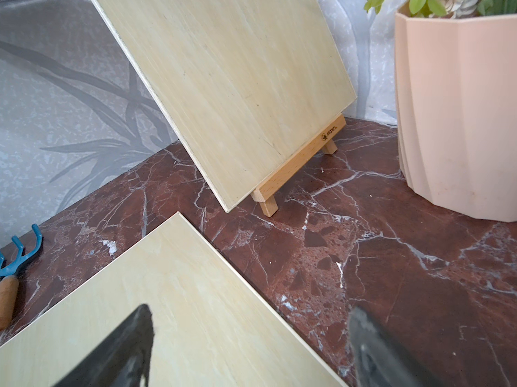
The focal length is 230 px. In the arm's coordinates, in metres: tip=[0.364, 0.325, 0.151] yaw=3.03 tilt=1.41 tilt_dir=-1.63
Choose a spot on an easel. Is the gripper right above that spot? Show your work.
Easel: pixel (301, 158)
Spot straight below the gripper: below the image
Offset right in the image: about 0.050 m
Offset up in the image: about 0.230 m
Image right, in the arm's axes = (cos(yaw), sin(yaw)) = (cos(3.03), sin(3.03)) = (-0.994, 0.111)
Image up, in the arm's axes = (-sin(yaw), cos(yaw)) = (-0.111, -0.994)
Move = offset right * image right + offset up * image up = 0.050 * (-0.994, 0.111) + 0.230 * (-0.111, -0.994) = (-0.075, -0.223) m
Goal = tip + move = (0.364, 0.325) + (-0.075, -0.223) = (0.289, 0.102) m
Length of the move = sqrt((-0.075)^2 + (-0.223)^2) = 0.235 m
Lined up (within 0.02 m)? 0.235 >= 0.02, so no
